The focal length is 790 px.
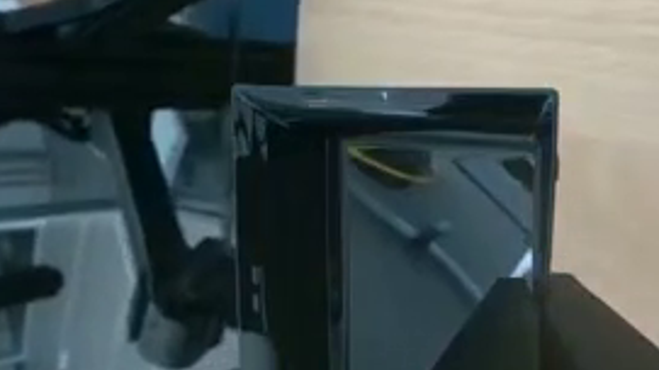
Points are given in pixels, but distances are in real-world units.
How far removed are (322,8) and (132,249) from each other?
1.204ft

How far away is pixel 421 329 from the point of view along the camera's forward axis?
0.431ft

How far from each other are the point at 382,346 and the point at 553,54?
12.7 cm

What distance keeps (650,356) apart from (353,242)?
70 millimetres

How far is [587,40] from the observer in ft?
0.71

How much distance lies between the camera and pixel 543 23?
23.2 cm

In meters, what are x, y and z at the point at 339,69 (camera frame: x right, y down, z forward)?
(0.006, -0.050, 0.345)

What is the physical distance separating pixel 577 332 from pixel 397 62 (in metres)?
0.23

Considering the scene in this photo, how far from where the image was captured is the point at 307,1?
14.59 inches

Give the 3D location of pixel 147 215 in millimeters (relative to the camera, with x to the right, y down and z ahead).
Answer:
(-144, 25, 676)

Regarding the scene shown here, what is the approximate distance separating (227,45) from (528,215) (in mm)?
357

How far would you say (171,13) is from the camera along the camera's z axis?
42.7 cm

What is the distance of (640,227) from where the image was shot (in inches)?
8.02

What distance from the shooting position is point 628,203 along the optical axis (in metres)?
0.21

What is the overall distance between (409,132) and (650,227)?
0.347ft

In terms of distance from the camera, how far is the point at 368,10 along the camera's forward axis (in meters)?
0.32

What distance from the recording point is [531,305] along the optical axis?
9.1cm

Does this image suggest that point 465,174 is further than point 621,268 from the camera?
No

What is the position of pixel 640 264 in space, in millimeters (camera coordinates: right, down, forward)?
(85, 22, 205)
